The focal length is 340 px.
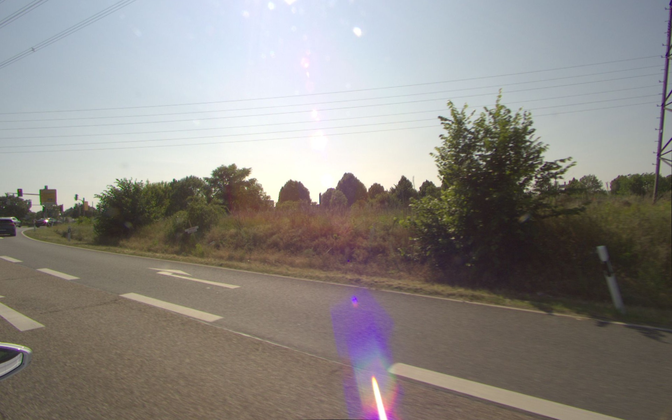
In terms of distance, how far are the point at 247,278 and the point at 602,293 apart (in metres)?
7.85

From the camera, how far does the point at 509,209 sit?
810cm

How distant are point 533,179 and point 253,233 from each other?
35.9 feet

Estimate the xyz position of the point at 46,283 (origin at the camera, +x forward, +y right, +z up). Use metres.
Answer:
(8.06, -6.80, -1.51)

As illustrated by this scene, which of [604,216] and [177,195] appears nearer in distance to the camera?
[604,216]

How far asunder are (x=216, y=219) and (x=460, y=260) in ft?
46.7

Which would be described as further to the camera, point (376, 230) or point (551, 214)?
point (376, 230)

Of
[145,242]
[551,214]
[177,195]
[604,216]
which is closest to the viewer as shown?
[604,216]

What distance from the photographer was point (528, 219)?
27.1 feet

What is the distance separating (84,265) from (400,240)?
1028 cm

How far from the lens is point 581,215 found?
9038 mm

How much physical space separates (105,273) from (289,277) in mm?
5069

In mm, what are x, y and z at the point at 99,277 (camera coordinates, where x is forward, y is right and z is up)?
(8732, -6022, -1501)

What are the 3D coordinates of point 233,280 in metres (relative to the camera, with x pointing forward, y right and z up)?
(8.45, -2.53, -1.51)

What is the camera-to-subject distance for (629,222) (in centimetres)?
863

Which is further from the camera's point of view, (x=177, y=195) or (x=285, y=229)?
(x=177, y=195)

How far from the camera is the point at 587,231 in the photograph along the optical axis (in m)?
8.95

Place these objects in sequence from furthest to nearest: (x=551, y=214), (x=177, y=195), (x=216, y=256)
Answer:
(x=177, y=195) → (x=216, y=256) → (x=551, y=214)

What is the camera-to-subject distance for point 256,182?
63.2 meters

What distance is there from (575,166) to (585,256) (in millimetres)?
2059

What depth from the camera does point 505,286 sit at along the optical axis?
25.9 feet

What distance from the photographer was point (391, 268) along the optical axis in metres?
10.1

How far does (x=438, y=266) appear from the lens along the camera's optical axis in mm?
9491
